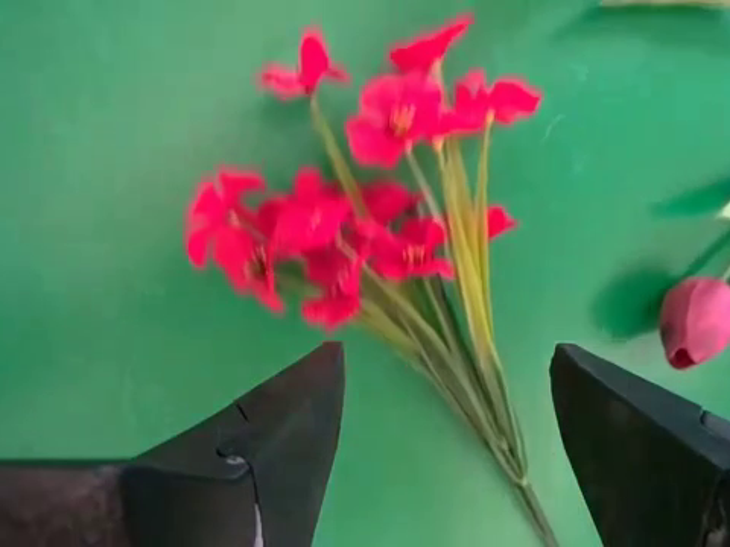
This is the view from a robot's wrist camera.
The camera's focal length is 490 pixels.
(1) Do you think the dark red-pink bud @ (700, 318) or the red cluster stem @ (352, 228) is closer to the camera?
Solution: the red cluster stem
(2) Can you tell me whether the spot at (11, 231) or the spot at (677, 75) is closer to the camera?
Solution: the spot at (11, 231)
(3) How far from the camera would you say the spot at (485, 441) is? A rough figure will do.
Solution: 222 millimeters
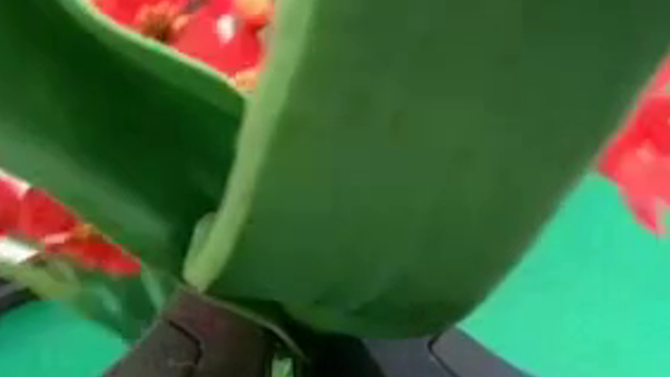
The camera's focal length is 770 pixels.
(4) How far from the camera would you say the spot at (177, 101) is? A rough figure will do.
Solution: 86 millimeters
